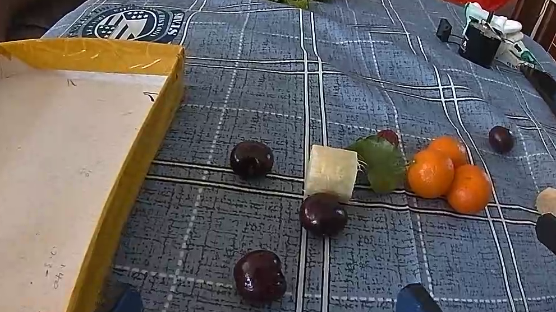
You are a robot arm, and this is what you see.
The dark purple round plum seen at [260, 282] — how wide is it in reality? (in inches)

My estimate is 1.0 inches.

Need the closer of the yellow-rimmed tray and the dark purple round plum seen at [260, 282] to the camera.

The dark purple round plum.

